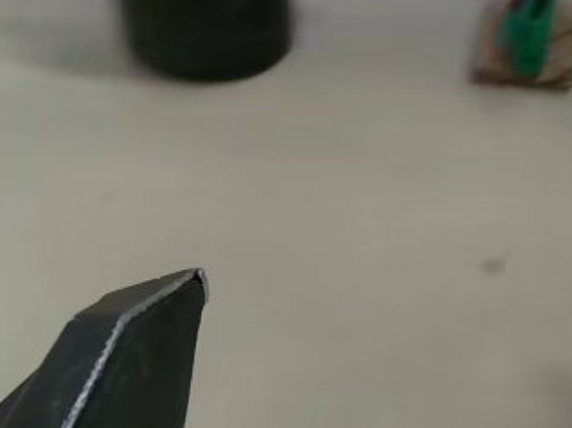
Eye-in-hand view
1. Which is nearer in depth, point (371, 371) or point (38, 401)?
point (38, 401)
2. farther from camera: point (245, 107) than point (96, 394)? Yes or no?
yes
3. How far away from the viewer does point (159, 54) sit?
182mm
